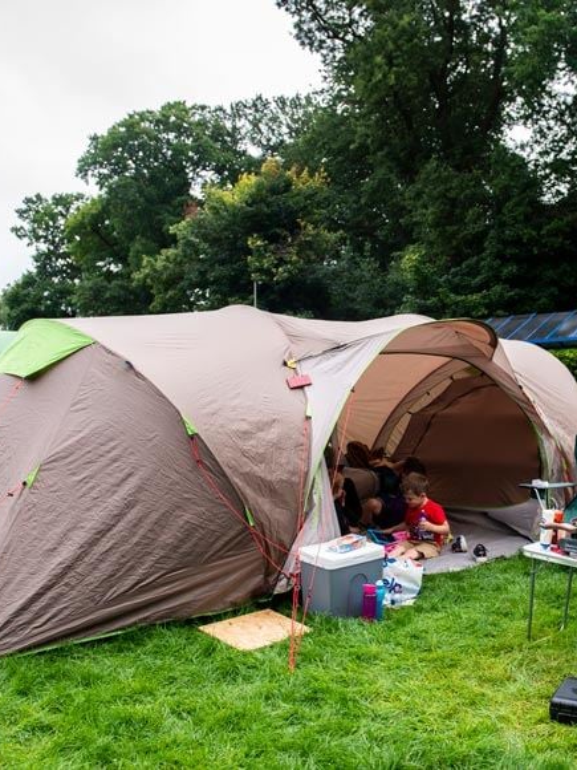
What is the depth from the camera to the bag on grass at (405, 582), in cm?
518.4
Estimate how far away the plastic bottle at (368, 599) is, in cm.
471.9
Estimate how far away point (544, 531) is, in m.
4.39
